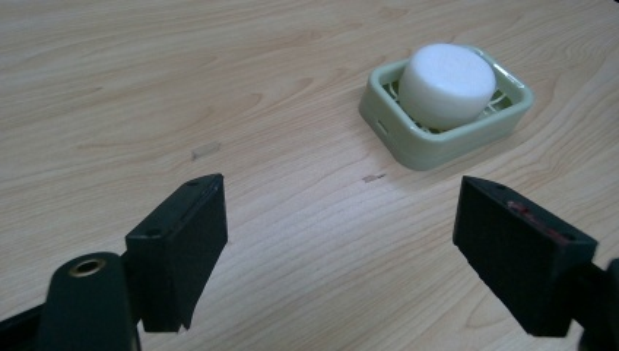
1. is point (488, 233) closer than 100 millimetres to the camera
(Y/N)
Y
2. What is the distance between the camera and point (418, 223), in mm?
216 millimetres
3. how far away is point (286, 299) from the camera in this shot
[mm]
182 millimetres
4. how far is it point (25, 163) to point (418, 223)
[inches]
11 inches
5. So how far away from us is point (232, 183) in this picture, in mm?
221 millimetres
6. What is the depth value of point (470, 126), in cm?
22 centimetres
